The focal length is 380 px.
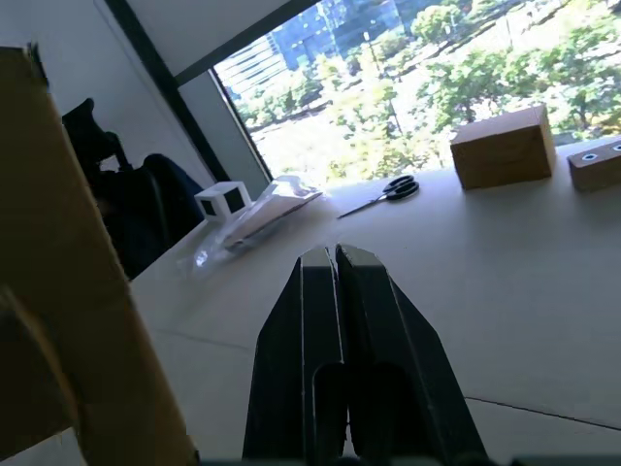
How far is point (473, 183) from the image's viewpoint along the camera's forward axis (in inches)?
18.74

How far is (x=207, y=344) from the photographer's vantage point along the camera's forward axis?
45.2 centimetres

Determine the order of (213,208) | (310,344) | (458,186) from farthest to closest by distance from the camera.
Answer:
(213,208), (458,186), (310,344)

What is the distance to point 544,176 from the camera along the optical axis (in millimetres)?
431

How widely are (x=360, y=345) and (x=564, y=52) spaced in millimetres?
1205

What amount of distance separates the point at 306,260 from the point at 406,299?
0.071 feet

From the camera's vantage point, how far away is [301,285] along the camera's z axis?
75 millimetres

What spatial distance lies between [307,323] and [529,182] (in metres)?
0.45

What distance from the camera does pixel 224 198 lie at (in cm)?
72.3

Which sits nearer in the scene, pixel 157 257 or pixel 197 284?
pixel 197 284

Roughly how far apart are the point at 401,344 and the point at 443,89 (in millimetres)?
1230

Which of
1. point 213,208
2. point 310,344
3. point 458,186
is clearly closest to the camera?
point 310,344

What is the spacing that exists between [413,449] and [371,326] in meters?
0.02

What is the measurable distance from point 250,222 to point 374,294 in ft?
1.88

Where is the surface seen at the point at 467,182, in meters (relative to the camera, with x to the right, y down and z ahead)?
(0.189, -0.068, 0.478)

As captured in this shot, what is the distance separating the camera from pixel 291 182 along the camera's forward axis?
70.3 centimetres

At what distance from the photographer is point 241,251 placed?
646 millimetres

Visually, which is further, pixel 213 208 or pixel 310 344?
pixel 213 208

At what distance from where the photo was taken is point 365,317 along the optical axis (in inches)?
2.67

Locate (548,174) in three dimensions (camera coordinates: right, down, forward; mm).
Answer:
(261, -71, 428)

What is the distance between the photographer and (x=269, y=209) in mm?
641

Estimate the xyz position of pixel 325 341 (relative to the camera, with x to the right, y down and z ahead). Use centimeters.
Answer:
(0.2, 1.7, 6.4)

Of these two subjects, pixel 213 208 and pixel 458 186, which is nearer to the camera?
pixel 458 186
